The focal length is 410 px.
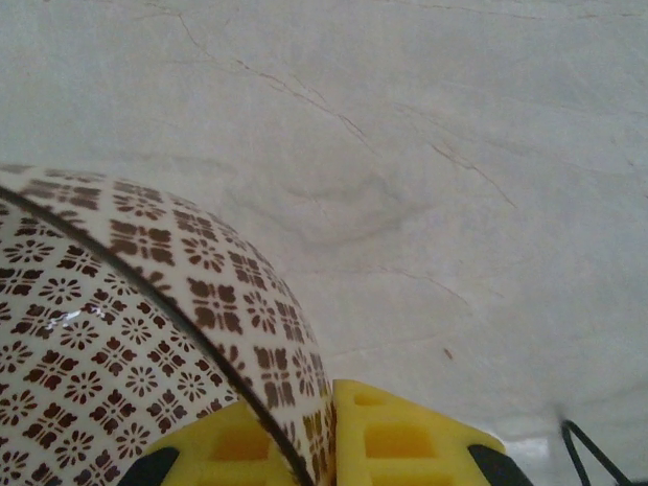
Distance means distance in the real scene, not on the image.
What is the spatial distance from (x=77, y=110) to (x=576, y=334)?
28.3 centimetres

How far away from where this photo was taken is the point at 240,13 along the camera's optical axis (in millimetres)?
193

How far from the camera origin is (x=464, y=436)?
0.213 feet

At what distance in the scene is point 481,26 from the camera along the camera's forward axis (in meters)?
0.187

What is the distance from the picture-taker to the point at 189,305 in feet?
0.167

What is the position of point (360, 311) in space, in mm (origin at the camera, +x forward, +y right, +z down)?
(218, 19, 37)

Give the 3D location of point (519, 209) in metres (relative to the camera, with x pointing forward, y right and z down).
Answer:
(0.202, 0.096, -0.016)

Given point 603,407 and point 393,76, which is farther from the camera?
point 603,407

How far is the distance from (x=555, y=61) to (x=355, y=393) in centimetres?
18.4

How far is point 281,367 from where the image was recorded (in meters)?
0.061

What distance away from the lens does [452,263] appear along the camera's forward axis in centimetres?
21.0

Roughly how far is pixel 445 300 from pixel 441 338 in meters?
0.021

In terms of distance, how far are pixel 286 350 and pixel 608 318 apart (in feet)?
0.693

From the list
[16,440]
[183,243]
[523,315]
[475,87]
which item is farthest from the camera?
[523,315]

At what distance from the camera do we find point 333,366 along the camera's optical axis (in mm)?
226

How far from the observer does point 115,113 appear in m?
0.207

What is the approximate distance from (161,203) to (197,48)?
0.528 feet

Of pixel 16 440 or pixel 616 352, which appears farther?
pixel 616 352

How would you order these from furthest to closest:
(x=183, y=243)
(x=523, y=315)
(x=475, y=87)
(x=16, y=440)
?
(x=523, y=315) → (x=475, y=87) → (x=16, y=440) → (x=183, y=243)

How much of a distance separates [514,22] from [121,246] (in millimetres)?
202

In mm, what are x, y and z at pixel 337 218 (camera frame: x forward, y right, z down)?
(209, 7, -12)

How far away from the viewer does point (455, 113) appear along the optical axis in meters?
0.195

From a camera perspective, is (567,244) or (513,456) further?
(513,456)
